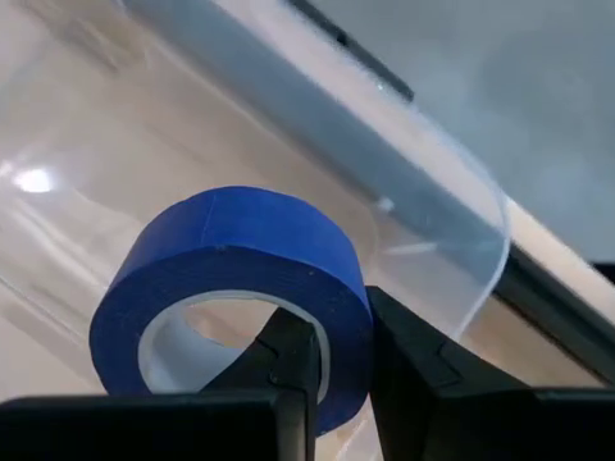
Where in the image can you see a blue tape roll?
(238,301)

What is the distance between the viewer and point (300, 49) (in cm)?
16.7

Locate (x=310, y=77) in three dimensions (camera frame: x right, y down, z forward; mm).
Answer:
(1, -60, 162)

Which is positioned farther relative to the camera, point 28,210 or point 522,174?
point 522,174

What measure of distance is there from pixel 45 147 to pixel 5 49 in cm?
4.6

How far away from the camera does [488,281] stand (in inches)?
7.60

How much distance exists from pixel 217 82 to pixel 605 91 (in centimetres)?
137.4

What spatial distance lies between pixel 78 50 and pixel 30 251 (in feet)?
0.295

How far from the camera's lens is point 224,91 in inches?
7.25

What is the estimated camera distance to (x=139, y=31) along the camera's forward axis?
0.182 meters

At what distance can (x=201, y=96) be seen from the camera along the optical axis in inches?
7.23

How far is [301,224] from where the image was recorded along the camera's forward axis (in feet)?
0.293

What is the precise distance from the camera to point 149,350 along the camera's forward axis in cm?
9.0

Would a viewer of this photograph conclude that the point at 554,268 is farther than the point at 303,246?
Yes

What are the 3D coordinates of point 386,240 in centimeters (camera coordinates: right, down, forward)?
(3.6, 0.4, 19.2)

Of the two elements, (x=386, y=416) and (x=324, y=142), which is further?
(x=324, y=142)

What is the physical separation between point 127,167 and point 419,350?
154 mm

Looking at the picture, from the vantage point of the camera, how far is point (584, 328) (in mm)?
185
